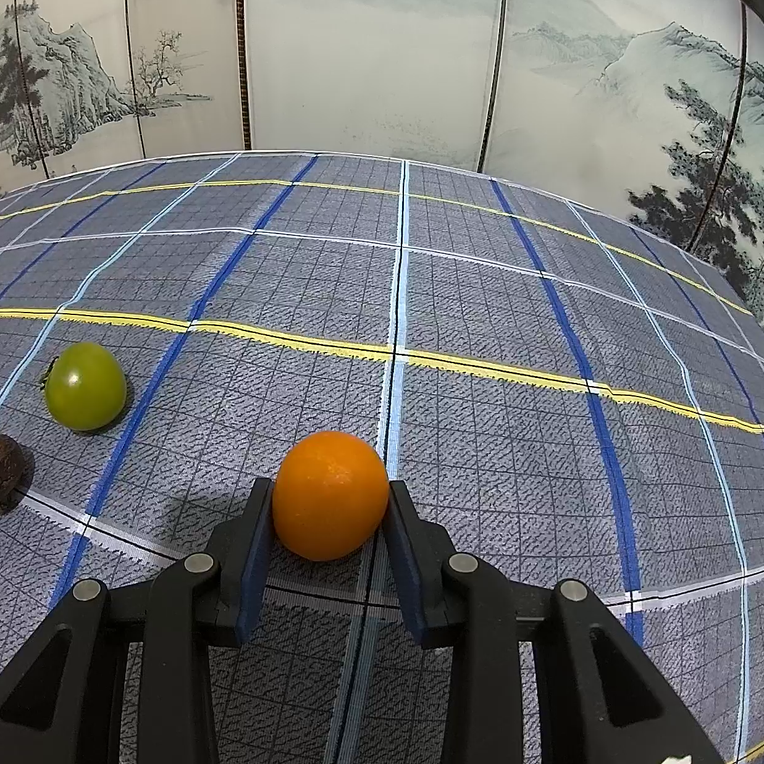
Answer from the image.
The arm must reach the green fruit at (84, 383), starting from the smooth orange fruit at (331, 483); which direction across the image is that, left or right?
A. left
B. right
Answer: A.
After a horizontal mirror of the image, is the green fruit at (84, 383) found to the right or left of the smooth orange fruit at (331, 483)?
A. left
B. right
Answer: B.
